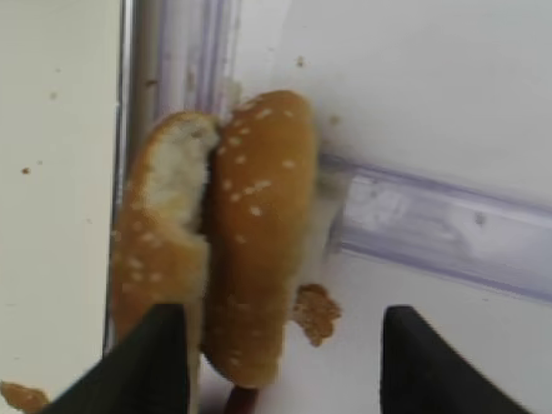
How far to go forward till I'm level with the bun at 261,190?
Something like 3 centimetres.
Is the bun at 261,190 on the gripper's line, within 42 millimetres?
Yes
